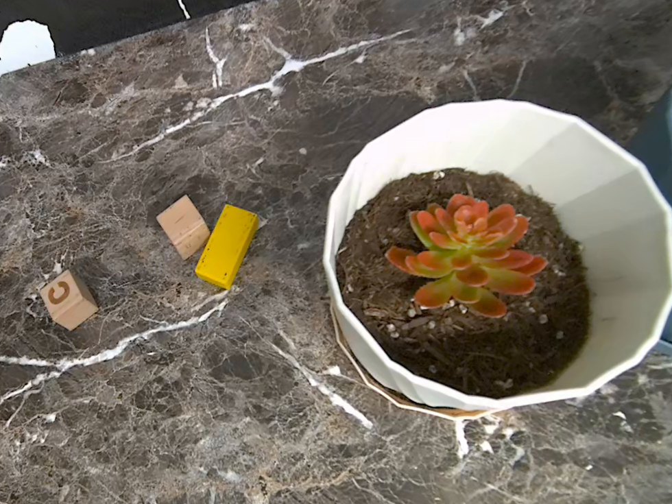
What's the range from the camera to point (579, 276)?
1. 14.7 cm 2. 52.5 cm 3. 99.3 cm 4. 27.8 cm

4. 27.8 cm

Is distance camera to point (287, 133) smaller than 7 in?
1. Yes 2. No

2. No

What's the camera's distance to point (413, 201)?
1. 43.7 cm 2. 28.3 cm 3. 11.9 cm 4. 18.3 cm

2. 28.3 cm

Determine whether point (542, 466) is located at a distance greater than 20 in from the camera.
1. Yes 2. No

2. No

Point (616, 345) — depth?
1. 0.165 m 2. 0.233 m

2. 0.233 m

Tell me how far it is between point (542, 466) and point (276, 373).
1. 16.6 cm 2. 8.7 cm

1. 16.6 cm

